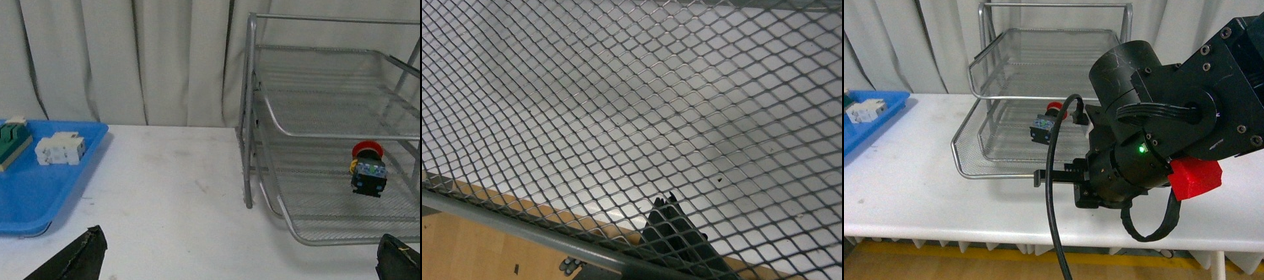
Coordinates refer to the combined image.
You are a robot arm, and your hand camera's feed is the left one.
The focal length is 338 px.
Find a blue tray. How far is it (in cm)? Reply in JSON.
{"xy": [11, 190], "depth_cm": 54.0}
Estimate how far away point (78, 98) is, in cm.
69.7
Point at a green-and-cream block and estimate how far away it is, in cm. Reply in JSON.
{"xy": [1, 145], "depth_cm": 60.6}
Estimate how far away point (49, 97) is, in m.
0.700
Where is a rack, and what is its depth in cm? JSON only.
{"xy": [341, 88], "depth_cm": 68.0}
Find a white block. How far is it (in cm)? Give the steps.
Location: (61, 148)
Edges: (35, 148), (85, 148)
Apparent size = 85 - 35 = 50 px
True size: about 8.5 cm
Depth = focal length * true size / apparent size = 338 * 8.5 / 50 = 57.5 cm
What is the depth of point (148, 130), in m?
0.735
